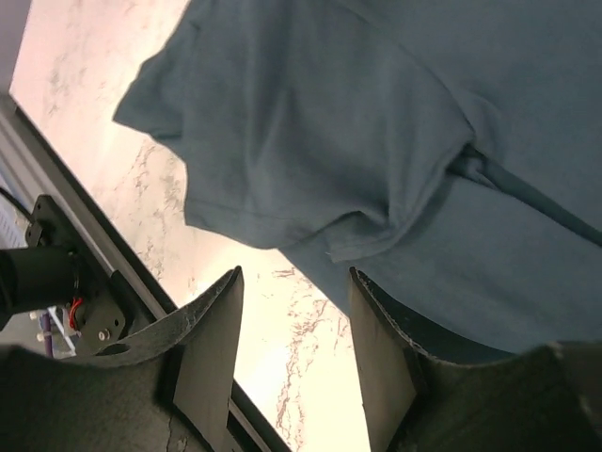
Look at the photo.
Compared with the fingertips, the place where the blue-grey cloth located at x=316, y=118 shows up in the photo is higher.
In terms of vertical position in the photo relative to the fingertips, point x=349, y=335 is further down.
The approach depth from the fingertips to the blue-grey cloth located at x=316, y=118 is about 5.0 in.
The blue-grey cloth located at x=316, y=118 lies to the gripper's right.
